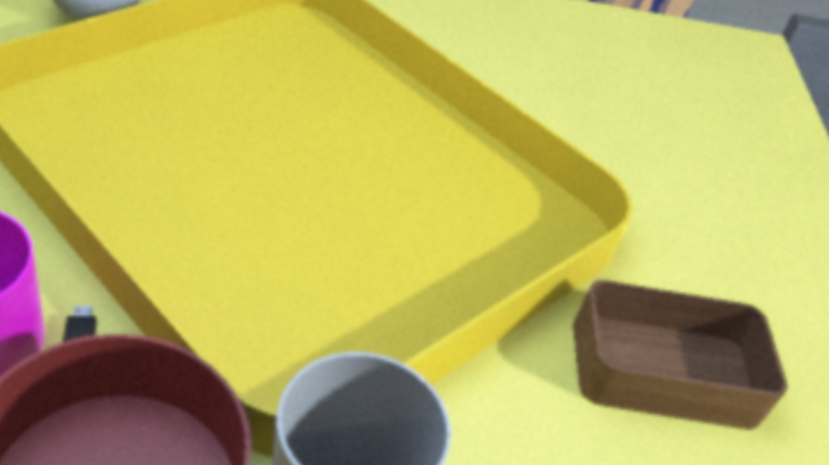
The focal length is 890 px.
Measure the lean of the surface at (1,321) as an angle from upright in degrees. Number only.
0
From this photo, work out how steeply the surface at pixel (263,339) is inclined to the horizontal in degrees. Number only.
0
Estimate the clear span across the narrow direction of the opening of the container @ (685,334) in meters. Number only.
0.05
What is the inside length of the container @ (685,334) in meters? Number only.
0.08
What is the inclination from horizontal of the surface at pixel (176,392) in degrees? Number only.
84
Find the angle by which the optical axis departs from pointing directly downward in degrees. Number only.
47
